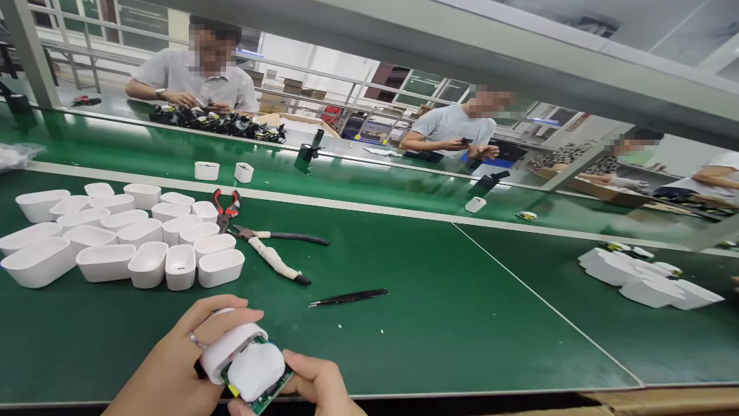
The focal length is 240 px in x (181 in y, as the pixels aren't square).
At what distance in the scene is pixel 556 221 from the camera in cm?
216.2

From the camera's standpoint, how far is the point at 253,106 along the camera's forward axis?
110.5cm

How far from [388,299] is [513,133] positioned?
9767 millimetres

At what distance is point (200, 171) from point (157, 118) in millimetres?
509

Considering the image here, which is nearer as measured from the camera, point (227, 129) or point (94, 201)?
point (94, 201)

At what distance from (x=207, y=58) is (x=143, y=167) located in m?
0.834

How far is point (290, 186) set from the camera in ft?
1.783

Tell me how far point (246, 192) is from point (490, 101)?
5.233ft

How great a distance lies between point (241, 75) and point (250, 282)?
4.006 feet

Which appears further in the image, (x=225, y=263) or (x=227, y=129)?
(x=227, y=129)

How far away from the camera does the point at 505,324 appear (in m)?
0.397

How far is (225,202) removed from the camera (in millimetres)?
366

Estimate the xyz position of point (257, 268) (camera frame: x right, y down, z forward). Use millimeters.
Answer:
(-141, 105, 289)

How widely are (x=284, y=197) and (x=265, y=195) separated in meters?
0.041

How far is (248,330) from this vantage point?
0.168 meters

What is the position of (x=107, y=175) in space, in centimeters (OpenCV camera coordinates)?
(-42.1, -6.7, 27.6)

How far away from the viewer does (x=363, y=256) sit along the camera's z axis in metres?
0.399

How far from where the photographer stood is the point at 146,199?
260 millimetres

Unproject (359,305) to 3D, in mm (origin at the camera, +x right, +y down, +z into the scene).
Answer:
(-15, 154, 311)

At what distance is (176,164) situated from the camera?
53.4 centimetres
